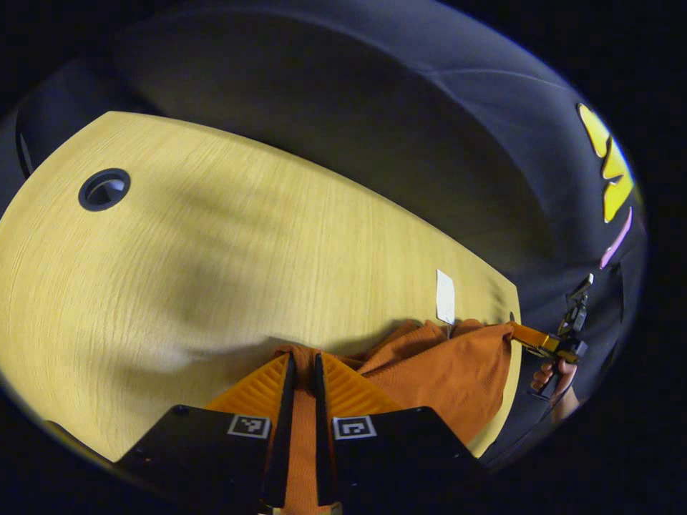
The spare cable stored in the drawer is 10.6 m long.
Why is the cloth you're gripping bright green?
It isn't green; it's rust-orange.
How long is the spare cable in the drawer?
10.6 m
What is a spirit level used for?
It is used to check whether a surface is perfectly horizontal or vertical.
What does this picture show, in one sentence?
A gripper is holding part of a rust-orange cloth over a pale wooden table, while another gripper held by a hand grasps the cloth on the right.
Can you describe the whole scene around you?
A light wood-grain tabletop with a round dark-rimmed hole fills much of the view, with dark surroundings beyond it. Rust-orange fabric lies along the near edge, pinched by my gripper jaws and by a second hand-held gripper at the right. A small white piece of something lies on the table near the fabric, and yellow and pink shapes show against the dark background.
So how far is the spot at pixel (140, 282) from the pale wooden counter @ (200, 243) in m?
0.062 meters.
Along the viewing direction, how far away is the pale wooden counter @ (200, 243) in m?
0.158 meters.
